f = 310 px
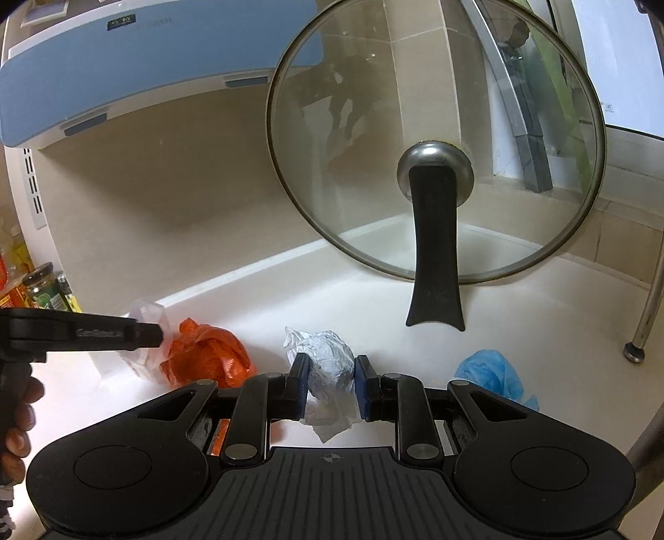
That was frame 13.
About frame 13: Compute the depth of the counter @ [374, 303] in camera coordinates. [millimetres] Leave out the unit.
352
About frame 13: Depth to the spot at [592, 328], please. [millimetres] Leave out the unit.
234
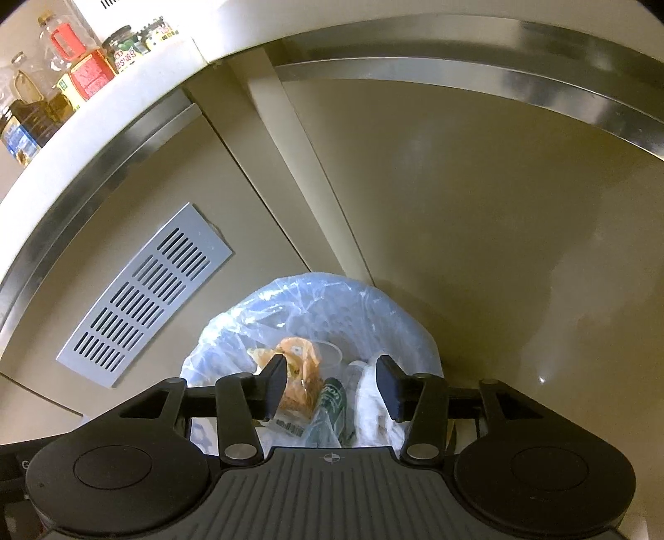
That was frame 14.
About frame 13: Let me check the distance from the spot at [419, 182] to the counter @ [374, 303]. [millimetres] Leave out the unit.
166
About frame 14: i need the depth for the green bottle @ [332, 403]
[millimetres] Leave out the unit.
245
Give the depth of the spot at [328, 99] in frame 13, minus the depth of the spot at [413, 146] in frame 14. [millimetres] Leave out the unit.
172
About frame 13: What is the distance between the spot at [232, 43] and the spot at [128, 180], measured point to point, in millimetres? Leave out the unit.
163
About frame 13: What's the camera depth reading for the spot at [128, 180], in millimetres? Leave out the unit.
248
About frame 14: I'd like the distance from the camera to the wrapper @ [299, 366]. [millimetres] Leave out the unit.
274
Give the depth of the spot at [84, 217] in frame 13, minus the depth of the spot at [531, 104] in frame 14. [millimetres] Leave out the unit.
156
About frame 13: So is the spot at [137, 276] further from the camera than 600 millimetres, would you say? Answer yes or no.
no
